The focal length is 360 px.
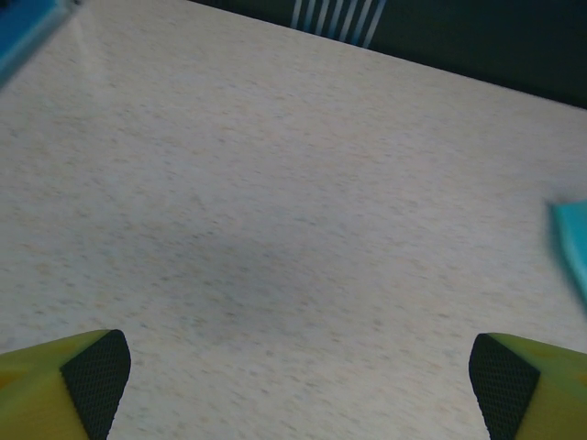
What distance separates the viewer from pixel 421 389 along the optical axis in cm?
27.6

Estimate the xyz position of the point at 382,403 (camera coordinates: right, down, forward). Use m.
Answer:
(0.067, 0.138, 0.265)

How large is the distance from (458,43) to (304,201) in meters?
0.371

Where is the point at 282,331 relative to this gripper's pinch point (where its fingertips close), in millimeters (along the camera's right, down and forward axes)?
(-10, 54, 187)

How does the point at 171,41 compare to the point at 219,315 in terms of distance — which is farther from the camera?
the point at 171,41

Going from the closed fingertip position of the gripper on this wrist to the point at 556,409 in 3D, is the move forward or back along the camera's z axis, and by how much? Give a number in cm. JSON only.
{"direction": "back", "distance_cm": 2.9}

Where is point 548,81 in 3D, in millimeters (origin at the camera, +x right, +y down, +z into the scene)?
(390, -212, 541)

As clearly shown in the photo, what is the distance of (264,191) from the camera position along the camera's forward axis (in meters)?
0.349

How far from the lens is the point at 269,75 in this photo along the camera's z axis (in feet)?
1.466

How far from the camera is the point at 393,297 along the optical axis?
1.031 ft

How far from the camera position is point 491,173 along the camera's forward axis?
0.428m

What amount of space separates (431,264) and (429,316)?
2.09 inches

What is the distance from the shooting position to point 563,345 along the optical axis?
321 millimetres

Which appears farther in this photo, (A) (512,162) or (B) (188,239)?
(A) (512,162)

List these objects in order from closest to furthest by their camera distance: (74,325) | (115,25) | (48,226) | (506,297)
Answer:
(74,325) → (48,226) → (506,297) → (115,25)

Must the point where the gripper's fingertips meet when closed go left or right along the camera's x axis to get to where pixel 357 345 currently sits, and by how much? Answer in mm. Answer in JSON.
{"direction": "right", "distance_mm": 50}

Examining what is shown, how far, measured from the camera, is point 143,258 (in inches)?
11.40

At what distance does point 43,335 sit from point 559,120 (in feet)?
2.195

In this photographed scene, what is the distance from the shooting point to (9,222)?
0.933 feet

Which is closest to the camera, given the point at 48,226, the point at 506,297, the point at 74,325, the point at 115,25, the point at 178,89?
the point at 74,325

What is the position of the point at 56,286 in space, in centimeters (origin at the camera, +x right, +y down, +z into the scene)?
(-17.8, 5.0, 26.5)

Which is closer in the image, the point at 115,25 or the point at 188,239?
the point at 188,239

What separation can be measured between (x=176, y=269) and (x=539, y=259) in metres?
0.362

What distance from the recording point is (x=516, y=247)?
1.221 ft

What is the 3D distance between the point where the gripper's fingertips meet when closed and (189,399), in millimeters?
189

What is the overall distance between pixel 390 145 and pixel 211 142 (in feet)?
0.673
